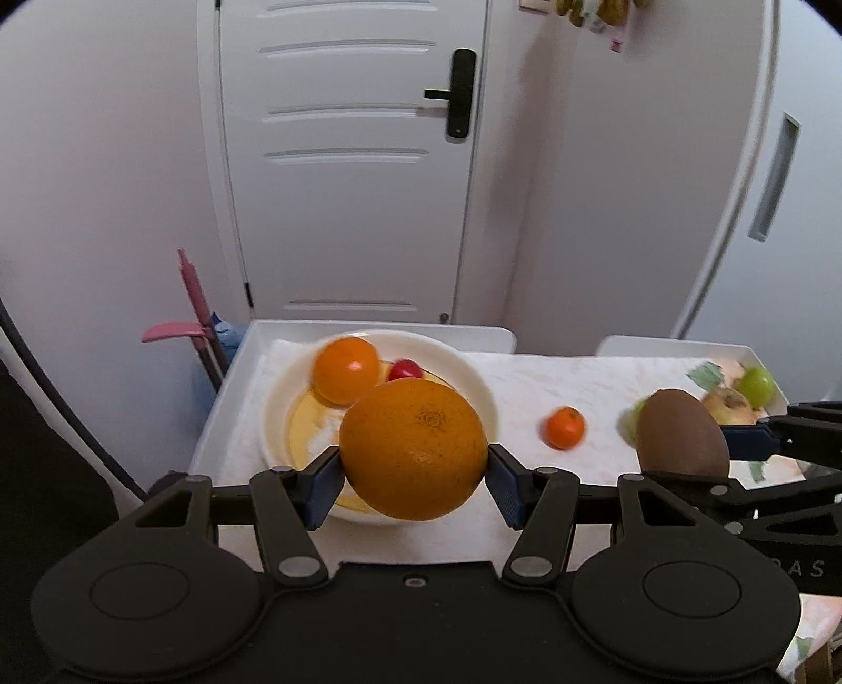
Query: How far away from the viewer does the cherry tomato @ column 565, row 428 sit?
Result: 319 millimeters
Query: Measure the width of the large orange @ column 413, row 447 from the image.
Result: 51 millimeters
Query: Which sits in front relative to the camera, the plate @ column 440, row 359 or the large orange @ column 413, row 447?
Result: the large orange
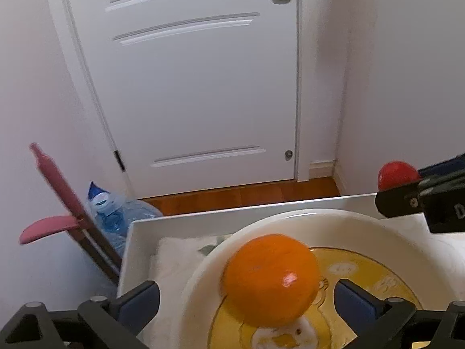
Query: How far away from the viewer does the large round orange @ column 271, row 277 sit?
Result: 175 millimeters
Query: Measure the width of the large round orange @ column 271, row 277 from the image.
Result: 59 millimeters
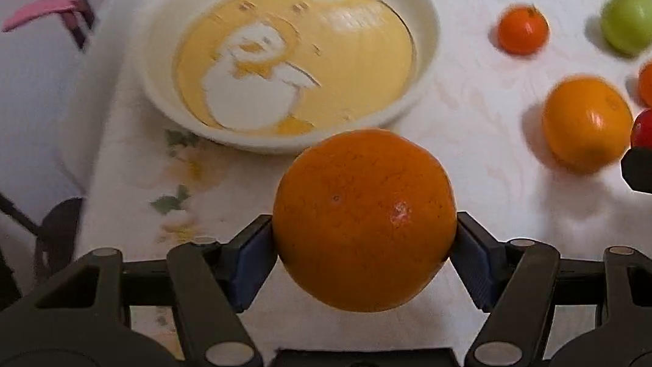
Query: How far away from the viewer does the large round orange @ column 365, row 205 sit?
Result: 124 millimeters
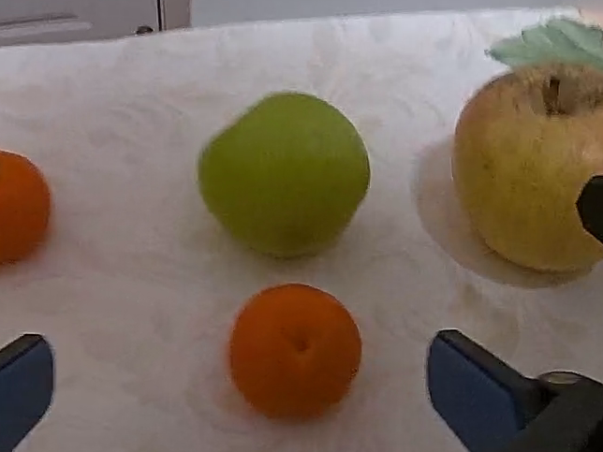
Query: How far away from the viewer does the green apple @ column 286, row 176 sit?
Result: 204 millimeters
